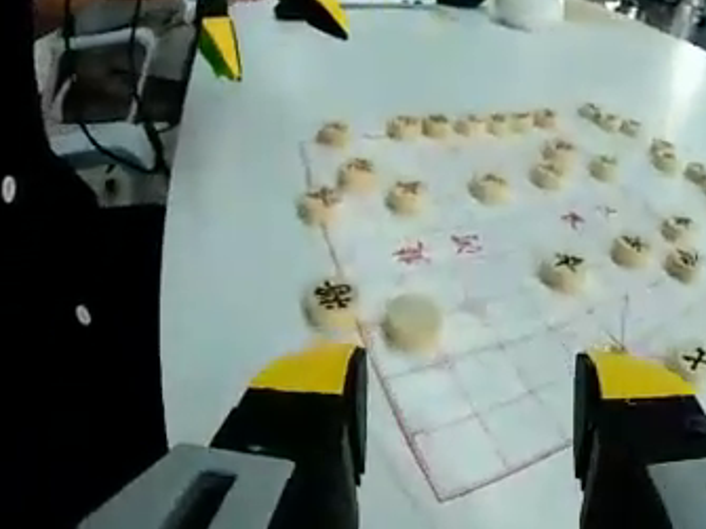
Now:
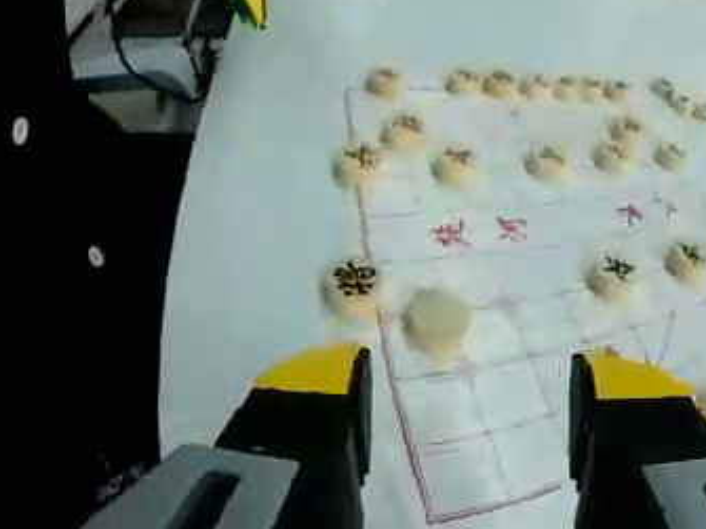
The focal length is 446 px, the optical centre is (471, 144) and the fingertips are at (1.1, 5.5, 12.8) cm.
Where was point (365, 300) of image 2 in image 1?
[345, 312]
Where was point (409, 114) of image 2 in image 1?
[360, 157]
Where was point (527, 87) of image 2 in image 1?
[463, 126]
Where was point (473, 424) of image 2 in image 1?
[461, 409]
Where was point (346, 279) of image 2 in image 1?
[326, 296]
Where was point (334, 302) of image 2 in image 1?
[315, 318]
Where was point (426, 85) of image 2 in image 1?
[371, 134]
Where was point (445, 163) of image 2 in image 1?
[398, 195]
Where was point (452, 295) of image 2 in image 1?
[423, 300]
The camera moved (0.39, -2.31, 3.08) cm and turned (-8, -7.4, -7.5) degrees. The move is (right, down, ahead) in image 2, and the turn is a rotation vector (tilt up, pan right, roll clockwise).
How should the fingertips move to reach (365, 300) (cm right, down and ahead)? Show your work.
Same point in image 1: (345, 312)
Lens distortion: noticeable, but triangulation still works here
With the camera's turn undone = (345, 312) rotated by (8, 7.4, 7.5) degrees = (393, 228)
Parallax in y = 228 - 300 = -72 px
Pixels from centre = 228 - 144 = 84 px
Depth = (focal length * move down - pixels from centre * move ahead) / parallax = (446 * (-2.31) - 84 * 3.08) / (-72) = (-1030.26 - 258.72) / (-72) = -1288.98 / (-72) = 17.9 cm
Right of the camera ≈ -4.5 cm
Down from the camera ≈ 6.7 cm
Offset = (right, down, depth) - fingertips = (-4.5, 6.7, 17.9) - (1.1, 5.5, 12.8) = (-5.6, 1.2, 5.1) cm
Would closing now pinch that exact spot? no
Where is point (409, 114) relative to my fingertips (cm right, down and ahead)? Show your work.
Same point in image 1: (360, 157)
Lens distortion: small
With the camera's turn undone = (360, 157) rotated by (8, 7.4, 7.5) degrees = (422, 84)
Parallax in y = 84 - 114 = -30 px
Pixels from centre = 84 - 144 = -60 px
Depth = (focal length * move down - pixels from centre * move ahead) / parallax = (446 * (-2.31) - (-60) * 3.08) / (-30) = (-1030.26 - (-184.8)) / (-30) = -845.46 / (-30) = 28.2 cm
Right of the camera = (x - centre x) * depth / focal length = (409 - 471) * 28.2 / 446 = -3.9 cm
Down from the camera = (y - centre y) * depth / focal length = (114 - 144) * 28.2 / 446 = -1.9 cm
Offset = (right, down, depth) - fingertips = (-3.9, -1.9, 28.2) - (1.1, 5.5, 12.8) = (-5.0, -7.4, 15.4) cm
Would closing now pinch that exact spot? no
